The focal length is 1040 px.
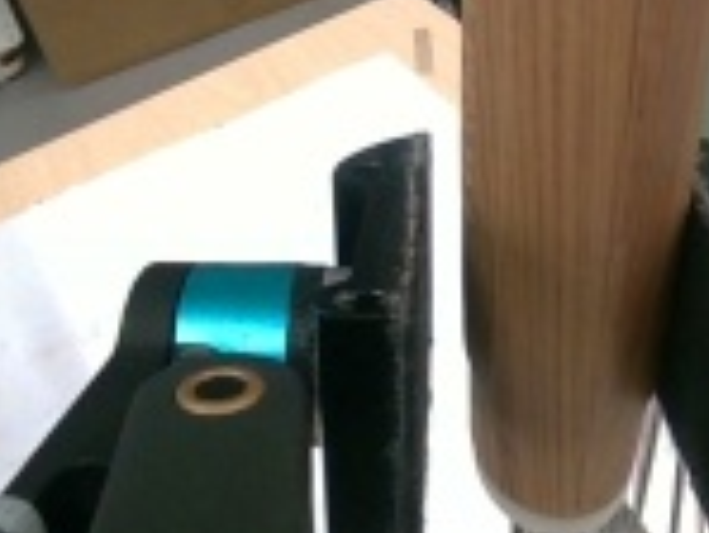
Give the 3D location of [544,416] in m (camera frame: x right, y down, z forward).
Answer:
(0.018, 0.014, 0.097)

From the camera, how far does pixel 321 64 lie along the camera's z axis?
0.773 metres

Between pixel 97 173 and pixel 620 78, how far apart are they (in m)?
0.683

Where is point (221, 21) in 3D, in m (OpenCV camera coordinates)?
(-0.271, -0.508, 2.129)

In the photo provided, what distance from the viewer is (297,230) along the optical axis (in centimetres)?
61.8

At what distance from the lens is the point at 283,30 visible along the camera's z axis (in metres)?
2.097

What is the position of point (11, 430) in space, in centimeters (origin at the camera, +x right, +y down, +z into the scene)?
(-17.5, 8.3, 55.4)

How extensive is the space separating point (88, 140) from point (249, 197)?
0.578ft

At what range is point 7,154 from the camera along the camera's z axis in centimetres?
195.0

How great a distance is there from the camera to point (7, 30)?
2.127m

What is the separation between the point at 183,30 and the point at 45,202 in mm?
1489

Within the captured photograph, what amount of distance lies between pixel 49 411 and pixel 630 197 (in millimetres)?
512

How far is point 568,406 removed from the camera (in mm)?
96

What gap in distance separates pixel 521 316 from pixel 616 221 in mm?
13

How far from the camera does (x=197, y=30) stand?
2125mm

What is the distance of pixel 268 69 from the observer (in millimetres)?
784

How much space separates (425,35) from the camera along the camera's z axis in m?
0.770
